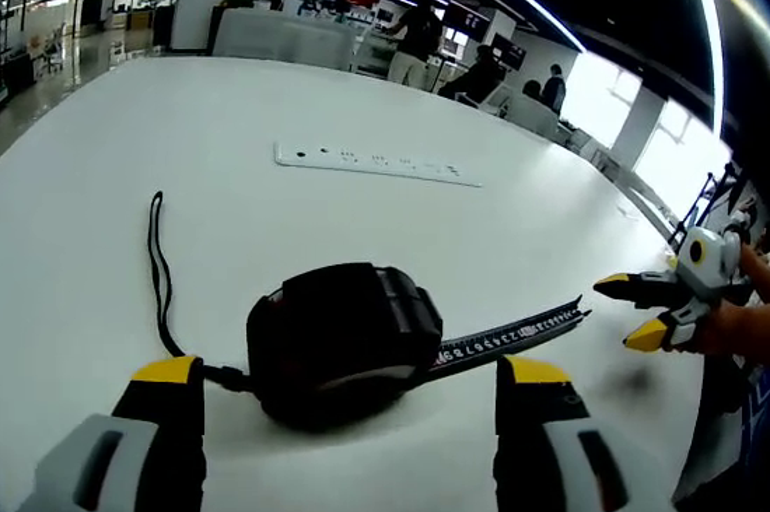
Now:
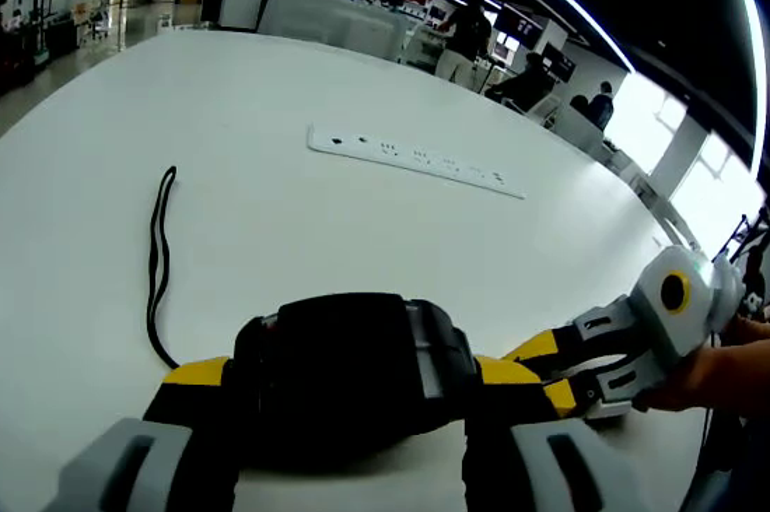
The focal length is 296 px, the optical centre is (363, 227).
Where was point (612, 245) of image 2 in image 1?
[573, 219]
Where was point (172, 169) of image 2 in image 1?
[159, 194]
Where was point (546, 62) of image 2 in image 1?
[496, 52]
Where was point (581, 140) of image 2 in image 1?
[537, 125]
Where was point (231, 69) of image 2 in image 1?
[194, 94]
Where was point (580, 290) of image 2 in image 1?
[544, 261]
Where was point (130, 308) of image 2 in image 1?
[140, 322]
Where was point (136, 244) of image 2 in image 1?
[134, 264]
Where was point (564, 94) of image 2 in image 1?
[516, 81]
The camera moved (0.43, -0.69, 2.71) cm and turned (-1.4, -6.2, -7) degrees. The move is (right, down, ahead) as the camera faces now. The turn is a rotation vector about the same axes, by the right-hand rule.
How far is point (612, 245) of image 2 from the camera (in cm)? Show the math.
Same point in image 1: (573, 219)
Lens distortion: too large to triangulate
Depth ~ 39.6 cm
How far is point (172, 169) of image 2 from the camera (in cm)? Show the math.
Same point in image 1: (159, 194)
Lens distortion: too large to triangulate
Depth ~ 18.5 cm
